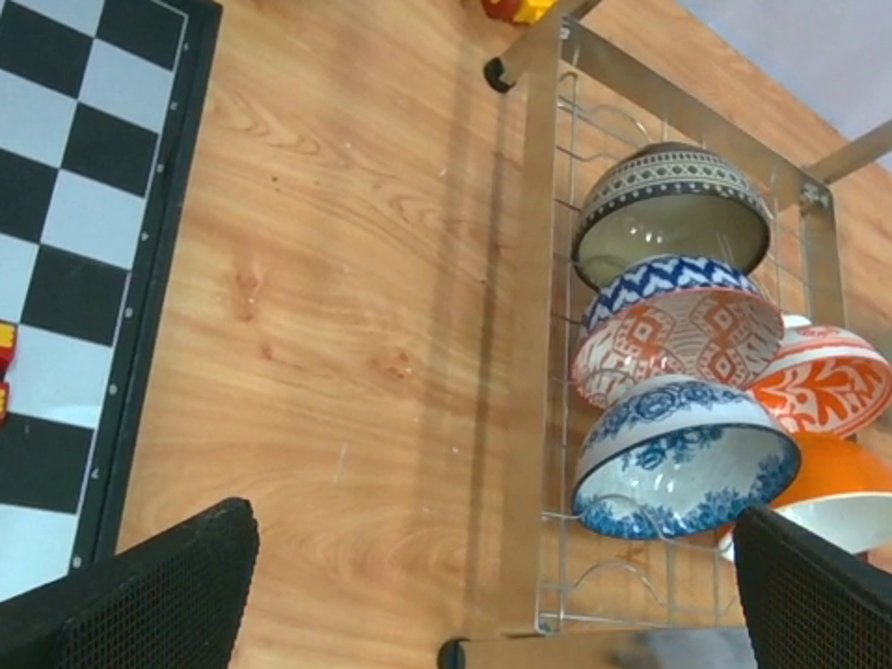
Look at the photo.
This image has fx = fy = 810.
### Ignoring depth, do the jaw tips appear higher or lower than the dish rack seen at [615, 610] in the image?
higher

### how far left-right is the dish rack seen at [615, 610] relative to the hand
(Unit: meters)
right 0.072 meters

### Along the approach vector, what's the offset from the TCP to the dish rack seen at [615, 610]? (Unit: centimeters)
14.3 centimeters

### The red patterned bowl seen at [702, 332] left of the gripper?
no

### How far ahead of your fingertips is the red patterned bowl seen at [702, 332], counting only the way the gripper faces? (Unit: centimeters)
27.0 centimeters

